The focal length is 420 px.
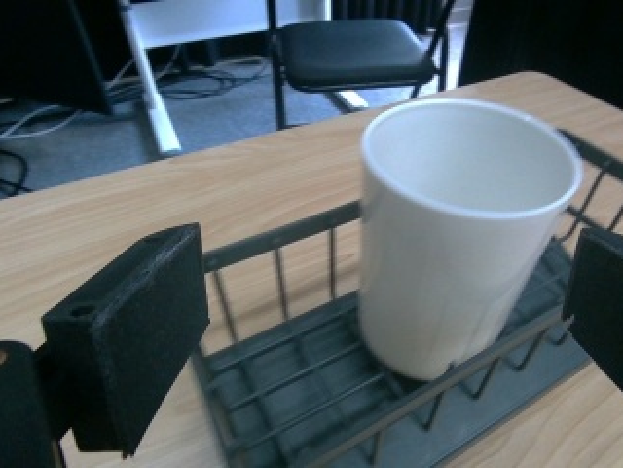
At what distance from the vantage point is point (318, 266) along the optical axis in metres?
0.30

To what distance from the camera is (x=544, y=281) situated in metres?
0.25

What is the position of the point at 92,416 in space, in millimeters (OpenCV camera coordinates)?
(-33, 28, 67)

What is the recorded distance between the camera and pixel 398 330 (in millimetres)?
164

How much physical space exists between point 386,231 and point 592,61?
4.626 feet

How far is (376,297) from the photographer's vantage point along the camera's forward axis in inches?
6.45

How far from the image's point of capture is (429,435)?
19.6cm

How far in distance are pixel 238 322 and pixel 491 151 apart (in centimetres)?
18.1

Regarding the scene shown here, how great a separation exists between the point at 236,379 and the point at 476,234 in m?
0.14

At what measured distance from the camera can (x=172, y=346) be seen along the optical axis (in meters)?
0.08

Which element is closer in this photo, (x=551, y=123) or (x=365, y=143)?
(x=365, y=143)

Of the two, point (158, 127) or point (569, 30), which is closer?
point (569, 30)

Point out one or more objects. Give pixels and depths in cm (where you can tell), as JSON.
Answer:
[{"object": "wire basket", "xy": [267, 256]}, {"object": "white cup", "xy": [464, 234], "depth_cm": 11.9}]

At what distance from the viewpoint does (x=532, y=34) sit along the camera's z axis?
121.9 cm

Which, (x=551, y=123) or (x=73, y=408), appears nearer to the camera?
(x=73, y=408)

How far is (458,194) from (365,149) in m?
0.07

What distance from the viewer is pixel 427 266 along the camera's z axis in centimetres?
13.3

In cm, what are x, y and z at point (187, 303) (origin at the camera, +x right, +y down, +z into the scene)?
(-2.5, 1.4, 8.7)
